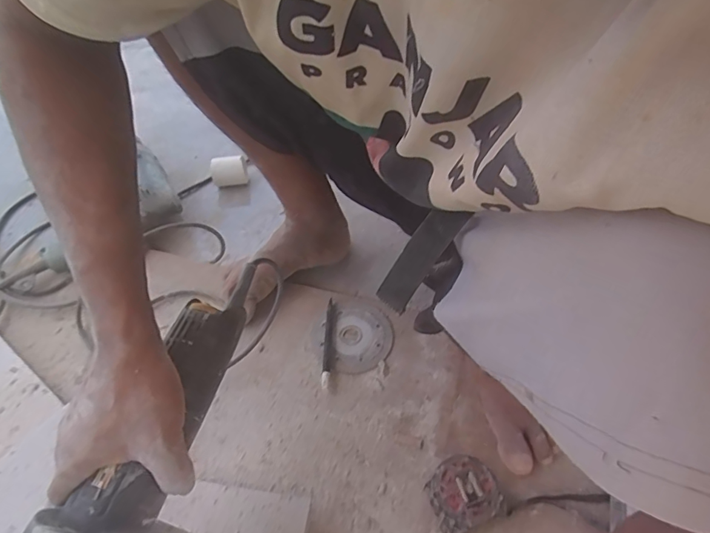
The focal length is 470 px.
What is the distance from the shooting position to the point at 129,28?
283 millimetres

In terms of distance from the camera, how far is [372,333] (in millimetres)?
596

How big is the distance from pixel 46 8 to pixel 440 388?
0.487m

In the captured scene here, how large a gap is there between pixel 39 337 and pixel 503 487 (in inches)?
22.67

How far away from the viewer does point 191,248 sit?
2.330 ft

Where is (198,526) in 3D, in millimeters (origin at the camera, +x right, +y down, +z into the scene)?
(-146, 243, 436)

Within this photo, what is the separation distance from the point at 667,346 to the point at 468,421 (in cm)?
39.9

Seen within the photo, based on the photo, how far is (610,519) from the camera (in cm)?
44.3

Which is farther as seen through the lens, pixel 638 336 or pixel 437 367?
pixel 437 367

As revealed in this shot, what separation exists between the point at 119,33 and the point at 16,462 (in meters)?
0.421

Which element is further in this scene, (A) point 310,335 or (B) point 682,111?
(A) point 310,335

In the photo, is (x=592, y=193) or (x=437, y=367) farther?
(x=437, y=367)

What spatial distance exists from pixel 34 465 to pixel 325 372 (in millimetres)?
302

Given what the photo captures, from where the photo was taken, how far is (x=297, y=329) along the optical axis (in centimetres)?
60.0

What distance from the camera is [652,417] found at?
15.1 centimetres

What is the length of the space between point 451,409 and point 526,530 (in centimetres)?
13.5

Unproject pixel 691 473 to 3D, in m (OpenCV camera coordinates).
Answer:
(0.104, 0.064, 0.145)

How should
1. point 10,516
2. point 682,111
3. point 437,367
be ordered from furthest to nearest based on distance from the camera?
1. point 437,367
2. point 10,516
3. point 682,111

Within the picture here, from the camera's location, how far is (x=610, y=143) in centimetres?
15.0

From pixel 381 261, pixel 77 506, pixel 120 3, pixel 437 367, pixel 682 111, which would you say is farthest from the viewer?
pixel 381 261

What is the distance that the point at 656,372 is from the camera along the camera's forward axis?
0.152m

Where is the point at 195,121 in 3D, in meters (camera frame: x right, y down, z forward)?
(-0.332, -0.302, 0.972)

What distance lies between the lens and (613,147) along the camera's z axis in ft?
0.490
